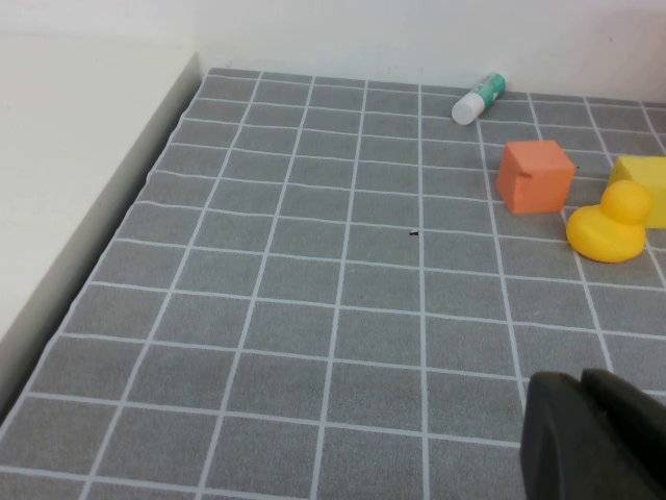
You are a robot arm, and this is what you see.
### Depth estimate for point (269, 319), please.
36.0 centimeters

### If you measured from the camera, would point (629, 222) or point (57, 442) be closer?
Point (57, 442)

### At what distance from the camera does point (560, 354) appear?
34.4 centimeters

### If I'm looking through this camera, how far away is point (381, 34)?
56.7 centimeters

